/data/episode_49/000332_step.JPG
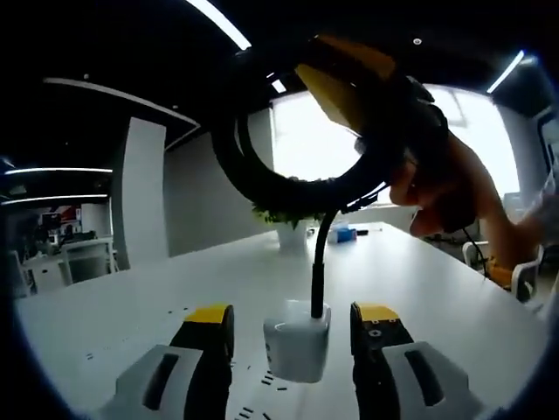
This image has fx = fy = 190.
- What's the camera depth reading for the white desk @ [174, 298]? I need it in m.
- About 0.34 m from the camera.
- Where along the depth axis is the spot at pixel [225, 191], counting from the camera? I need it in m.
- 2.65 m or so.
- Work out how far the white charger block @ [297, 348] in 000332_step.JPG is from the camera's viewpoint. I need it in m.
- Somewhere near 0.08 m.
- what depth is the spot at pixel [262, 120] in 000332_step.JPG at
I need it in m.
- 2.42 m, roughly.
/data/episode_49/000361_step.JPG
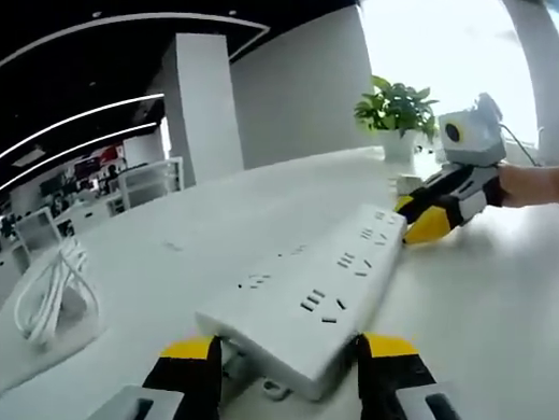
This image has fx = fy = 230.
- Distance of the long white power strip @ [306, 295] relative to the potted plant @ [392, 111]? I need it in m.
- Close to 0.88 m.
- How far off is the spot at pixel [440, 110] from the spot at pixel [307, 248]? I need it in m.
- Straight line: 2.35 m.
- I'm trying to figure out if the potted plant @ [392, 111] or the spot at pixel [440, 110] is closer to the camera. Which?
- The potted plant @ [392, 111] is nearer.
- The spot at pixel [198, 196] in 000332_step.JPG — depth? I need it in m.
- It's about 2.82 m away.
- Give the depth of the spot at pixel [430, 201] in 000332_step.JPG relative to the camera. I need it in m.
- The spot at pixel [430, 201] in 000332_step.JPG sits about 0.12 m away.
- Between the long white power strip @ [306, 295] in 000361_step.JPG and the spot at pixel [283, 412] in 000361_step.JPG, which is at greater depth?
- The long white power strip @ [306, 295] in 000361_step.JPG is further away.
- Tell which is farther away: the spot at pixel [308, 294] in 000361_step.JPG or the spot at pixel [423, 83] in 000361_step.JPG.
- The more distant is the spot at pixel [423, 83] in 000361_step.JPG.
